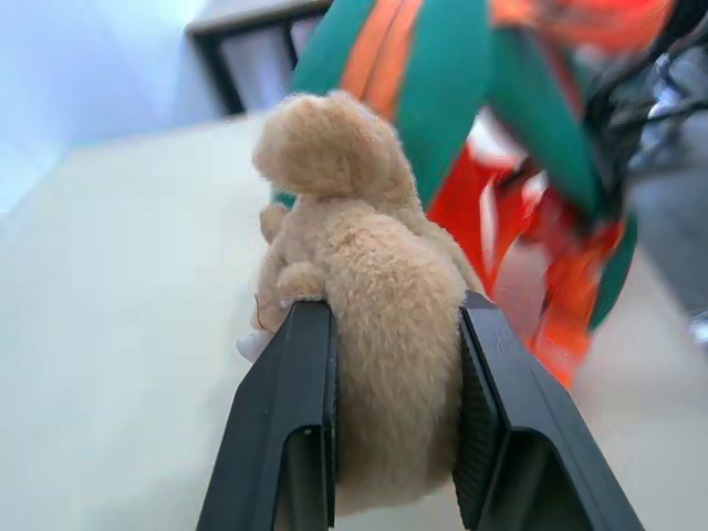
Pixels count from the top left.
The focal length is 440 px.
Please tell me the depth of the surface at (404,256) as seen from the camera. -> 7.7 cm
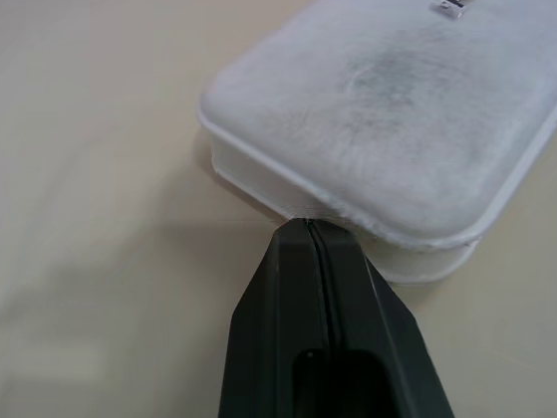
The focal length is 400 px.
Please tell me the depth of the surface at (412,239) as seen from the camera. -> 8.3 cm
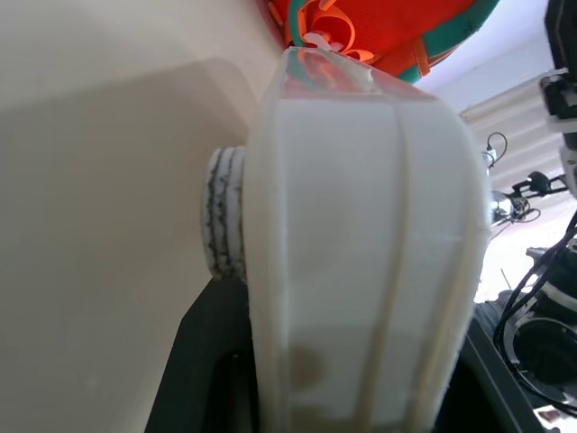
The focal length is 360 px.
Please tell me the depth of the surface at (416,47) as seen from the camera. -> 32.5 cm
